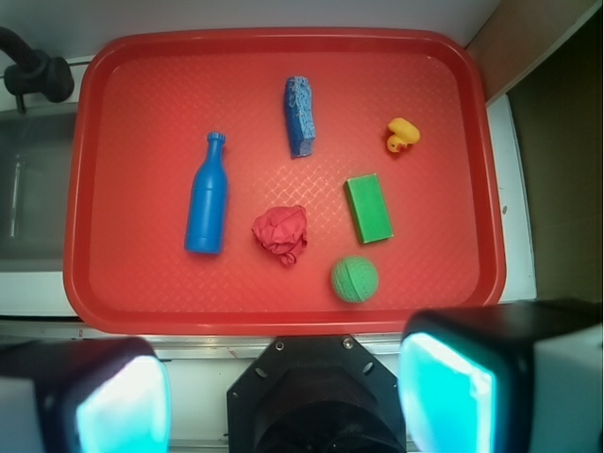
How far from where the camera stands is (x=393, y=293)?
30.1 cm

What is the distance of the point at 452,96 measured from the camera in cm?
33.0

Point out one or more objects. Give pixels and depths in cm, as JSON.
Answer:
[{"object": "blue sponge block", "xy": [300, 115], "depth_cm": 29.1}, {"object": "red tray", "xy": [141, 273], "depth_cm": 29.7}, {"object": "green knitted ball", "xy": [356, 278], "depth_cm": 27.1}, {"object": "green block", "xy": [369, 209], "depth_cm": 29.6}, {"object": "blue bottle", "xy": [208, 201], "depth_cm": 28.3}, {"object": "small yellow duck", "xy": [401, 134], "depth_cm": 30.7}]

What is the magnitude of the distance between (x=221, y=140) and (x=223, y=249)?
0.107 m

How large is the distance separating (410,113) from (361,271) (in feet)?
0.595

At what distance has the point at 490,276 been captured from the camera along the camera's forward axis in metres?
0.294

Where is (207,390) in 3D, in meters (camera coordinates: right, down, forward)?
(-0.074, 0.148, 0.285)

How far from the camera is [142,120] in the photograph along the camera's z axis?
12.42 inches

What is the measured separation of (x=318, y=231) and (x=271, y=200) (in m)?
0.055

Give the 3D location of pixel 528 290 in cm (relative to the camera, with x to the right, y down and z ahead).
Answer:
(26.1, 6.4, 32.0)

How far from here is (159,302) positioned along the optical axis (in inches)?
11.58

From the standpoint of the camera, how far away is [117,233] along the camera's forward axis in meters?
0.302

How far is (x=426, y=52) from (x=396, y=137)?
0.117 metres

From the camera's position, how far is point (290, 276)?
11.80 inches

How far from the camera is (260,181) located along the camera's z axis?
0.309m
